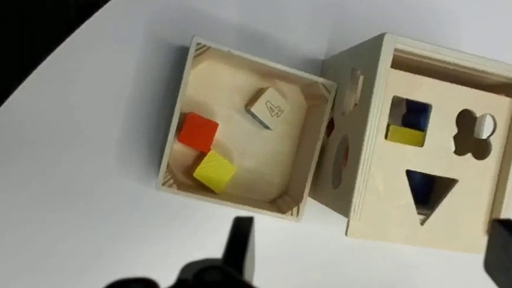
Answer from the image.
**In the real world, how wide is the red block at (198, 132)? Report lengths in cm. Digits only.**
3.2

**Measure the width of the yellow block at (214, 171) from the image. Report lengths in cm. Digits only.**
3.2

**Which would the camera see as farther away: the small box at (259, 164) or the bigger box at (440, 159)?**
small box

